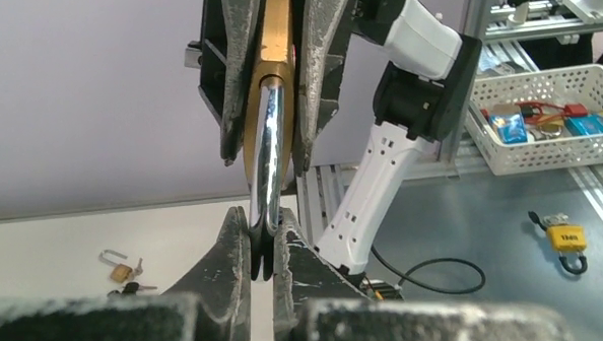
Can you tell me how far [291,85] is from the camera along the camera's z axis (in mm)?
132

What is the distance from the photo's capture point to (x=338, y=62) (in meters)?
0.18

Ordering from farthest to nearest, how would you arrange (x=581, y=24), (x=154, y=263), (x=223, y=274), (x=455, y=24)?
1. (x=581, y=24)
2. (x=154, y=263)
3. (x=455, y=24)
4. (x=223, y=274)

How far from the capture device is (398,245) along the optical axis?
744mm

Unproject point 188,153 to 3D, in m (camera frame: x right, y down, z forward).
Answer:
(-0.221, -0.033, 0.836)

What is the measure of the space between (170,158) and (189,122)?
103 millimetres

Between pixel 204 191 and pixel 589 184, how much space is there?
71.9cm

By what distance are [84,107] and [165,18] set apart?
23.6 cm

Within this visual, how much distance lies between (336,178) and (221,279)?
778mm

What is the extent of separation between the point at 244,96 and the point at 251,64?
0.01 metres

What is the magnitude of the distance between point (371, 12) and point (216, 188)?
0.68 meters

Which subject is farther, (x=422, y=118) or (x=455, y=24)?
(x=455, y=24)

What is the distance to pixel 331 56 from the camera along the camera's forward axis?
16.8cm

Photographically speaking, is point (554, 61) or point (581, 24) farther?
point (554, 61)

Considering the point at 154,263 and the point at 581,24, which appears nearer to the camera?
the point at 154,263

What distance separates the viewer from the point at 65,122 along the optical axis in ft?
2.49

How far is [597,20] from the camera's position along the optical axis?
41.67 inches

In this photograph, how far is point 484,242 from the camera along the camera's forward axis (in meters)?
0.74

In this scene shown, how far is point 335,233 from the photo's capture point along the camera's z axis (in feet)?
1.82

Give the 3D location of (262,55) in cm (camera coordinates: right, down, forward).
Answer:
(-1.2, -3.4, 12.9)

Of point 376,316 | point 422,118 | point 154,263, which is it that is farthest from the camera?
point 154,263

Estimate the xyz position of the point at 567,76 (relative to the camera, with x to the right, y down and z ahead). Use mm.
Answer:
(523, -185, 891)

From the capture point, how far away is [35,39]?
2.095 feet
